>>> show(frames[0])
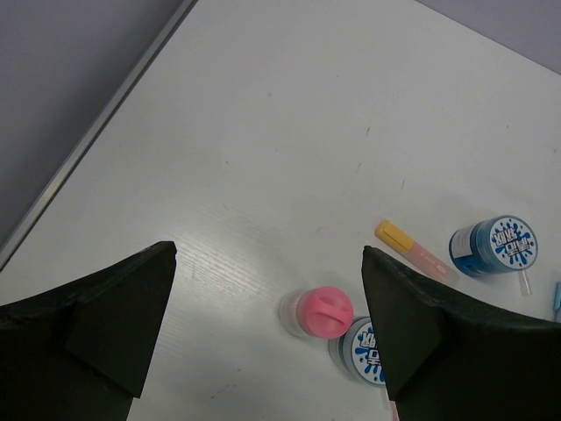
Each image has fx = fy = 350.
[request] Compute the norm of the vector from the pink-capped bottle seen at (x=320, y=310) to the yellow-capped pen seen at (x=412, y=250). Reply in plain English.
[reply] About 20.0 centimeters.
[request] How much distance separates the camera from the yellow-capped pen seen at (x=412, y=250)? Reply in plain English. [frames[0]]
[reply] Depth: 41.8 centimeters.
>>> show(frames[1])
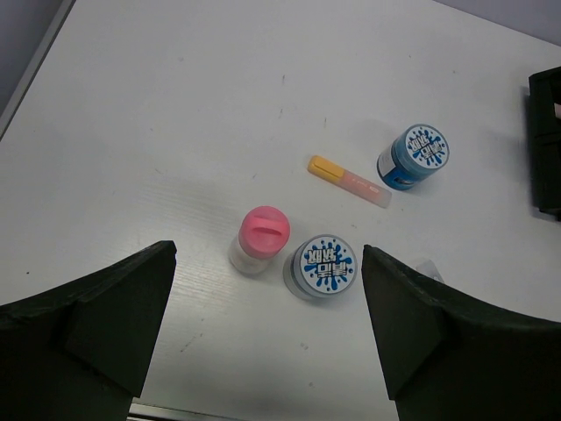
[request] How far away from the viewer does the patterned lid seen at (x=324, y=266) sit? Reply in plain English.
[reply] That's 34.7 centimeters.
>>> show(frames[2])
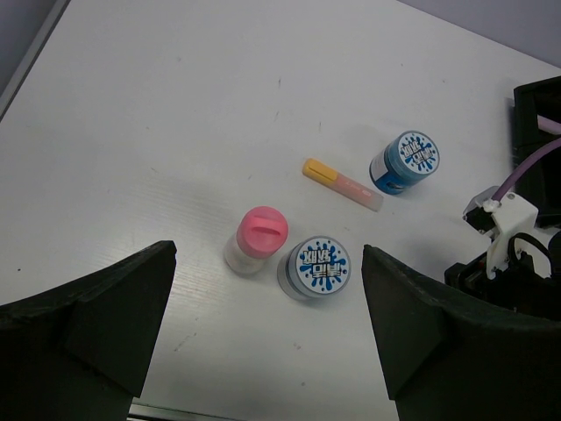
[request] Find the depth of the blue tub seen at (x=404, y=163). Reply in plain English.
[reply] The camera is 42.3 centimeters from the blue tub seen at (x=404, y=163).
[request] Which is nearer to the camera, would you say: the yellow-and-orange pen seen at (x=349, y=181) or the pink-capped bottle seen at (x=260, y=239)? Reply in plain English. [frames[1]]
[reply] The pink-capped bottle is in front.
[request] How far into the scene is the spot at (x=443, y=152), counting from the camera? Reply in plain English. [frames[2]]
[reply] I'd say 53.6 centimeters.
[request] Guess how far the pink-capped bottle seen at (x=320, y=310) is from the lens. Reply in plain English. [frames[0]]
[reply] 26.8 centimeters or so.
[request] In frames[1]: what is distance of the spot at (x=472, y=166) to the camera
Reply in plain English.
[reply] About 51.4 centimeters.
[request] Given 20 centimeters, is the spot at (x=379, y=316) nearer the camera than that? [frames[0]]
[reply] Yes
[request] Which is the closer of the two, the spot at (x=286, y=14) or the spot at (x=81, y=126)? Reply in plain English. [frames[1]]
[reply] That's the spot at (x=81, y=126).
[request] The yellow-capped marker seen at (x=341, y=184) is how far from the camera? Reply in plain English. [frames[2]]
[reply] The depth is 45.6 centimeters.
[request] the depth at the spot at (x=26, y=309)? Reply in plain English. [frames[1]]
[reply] 7.4 centimeters.
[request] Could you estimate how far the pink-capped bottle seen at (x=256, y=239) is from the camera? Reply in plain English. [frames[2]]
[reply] I'd say 29.0 centimeters.
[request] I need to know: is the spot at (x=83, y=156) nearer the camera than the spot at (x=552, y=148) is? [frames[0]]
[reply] Yes
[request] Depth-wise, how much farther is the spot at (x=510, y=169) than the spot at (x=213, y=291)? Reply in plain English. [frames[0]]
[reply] By about 10.5 centimeters.
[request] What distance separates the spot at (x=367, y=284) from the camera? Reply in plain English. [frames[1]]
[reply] Its depth is about 13.6 centimeters.
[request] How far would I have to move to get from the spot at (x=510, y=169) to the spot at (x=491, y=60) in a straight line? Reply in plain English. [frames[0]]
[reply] Estimated: 18.8 centimeters.
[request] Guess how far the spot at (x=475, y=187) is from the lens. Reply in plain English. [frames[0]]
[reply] 47.3 centimeters from the camera.
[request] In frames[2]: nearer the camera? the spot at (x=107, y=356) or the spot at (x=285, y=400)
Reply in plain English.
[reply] The spot at (x=107, y=356) is in front.
